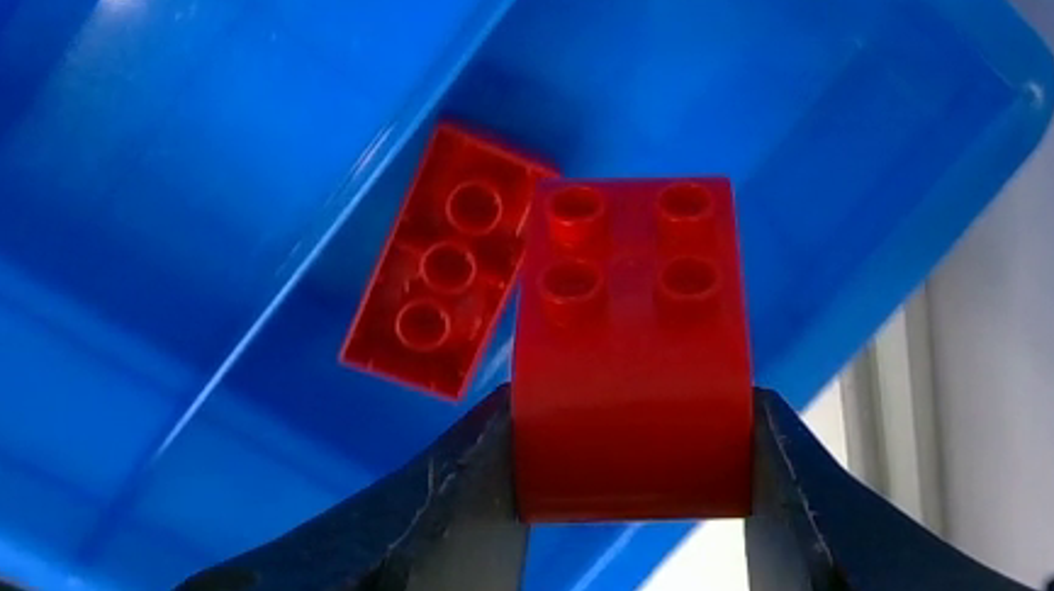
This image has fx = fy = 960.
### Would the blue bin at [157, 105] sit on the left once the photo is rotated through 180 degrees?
no

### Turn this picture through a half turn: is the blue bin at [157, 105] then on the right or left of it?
right

